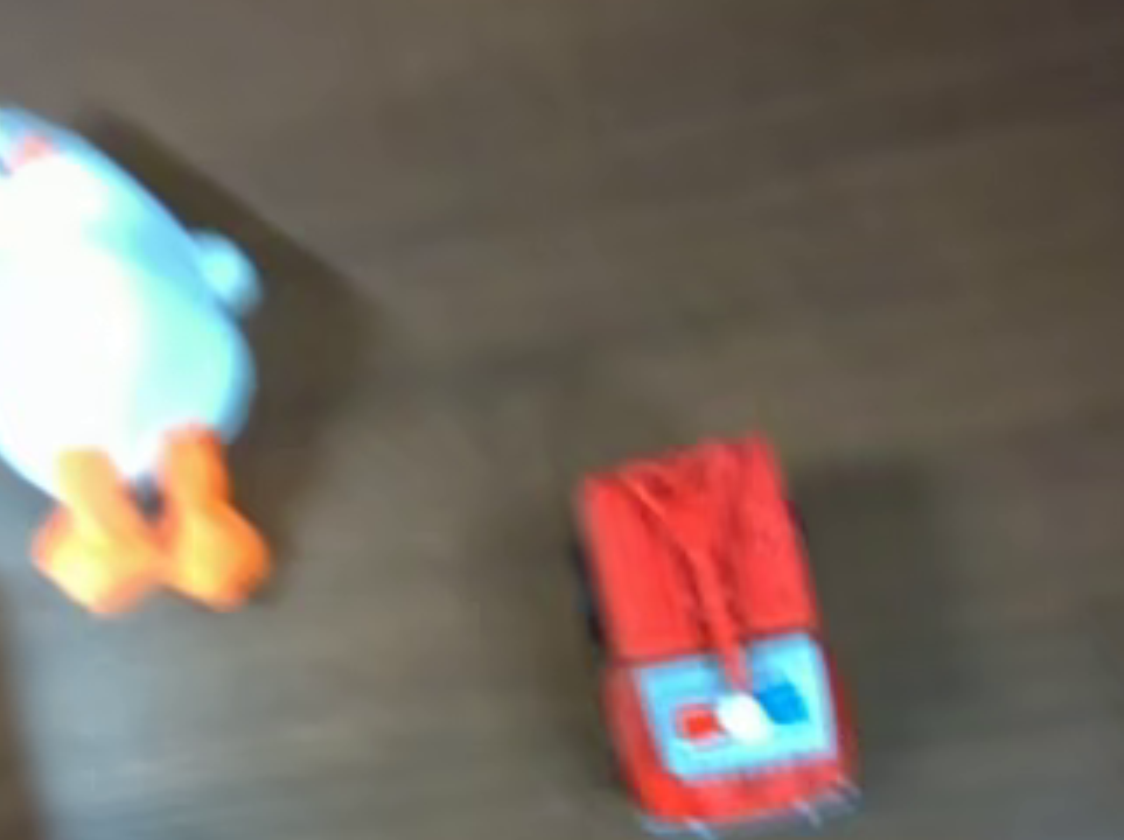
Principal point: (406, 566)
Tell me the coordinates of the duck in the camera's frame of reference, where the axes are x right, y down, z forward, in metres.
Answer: (-0.086, -0.063, 0.303)
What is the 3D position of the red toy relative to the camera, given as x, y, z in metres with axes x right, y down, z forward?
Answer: (0.073, 0.033, 0.260)
